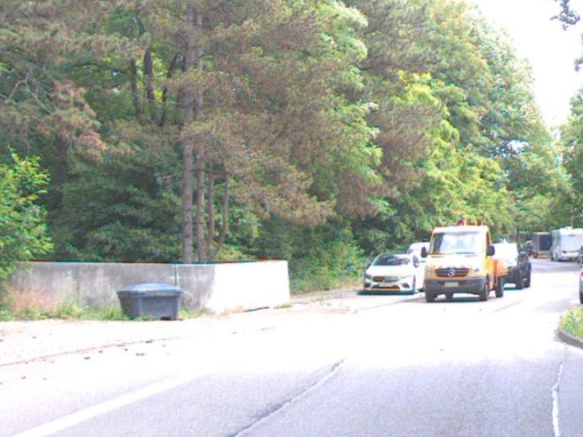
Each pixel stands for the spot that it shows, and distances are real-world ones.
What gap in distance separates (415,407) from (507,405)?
0.91 m

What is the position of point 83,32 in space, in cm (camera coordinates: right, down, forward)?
(-507, -438, 3661)

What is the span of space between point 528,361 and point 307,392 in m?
4.76

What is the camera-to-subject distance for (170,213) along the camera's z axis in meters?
41.7

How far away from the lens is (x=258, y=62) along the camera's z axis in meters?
36.2

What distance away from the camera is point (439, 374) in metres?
17.6

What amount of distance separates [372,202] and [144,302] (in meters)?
25.1

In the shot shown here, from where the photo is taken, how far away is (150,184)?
42951 mm

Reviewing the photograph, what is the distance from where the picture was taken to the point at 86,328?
2651 cm

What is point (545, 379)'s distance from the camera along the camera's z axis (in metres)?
16.8

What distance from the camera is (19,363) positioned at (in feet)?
64.9

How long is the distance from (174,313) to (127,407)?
1462 centimetres

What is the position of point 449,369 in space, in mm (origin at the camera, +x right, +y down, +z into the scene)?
(2013, 1848, 18261)

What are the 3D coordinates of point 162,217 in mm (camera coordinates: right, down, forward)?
(-3645, -20, 42022)

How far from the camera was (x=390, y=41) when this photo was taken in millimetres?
52720

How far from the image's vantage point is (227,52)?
4015 centimetres

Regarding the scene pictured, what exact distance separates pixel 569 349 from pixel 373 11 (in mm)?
28593

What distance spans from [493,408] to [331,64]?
24.5 meters
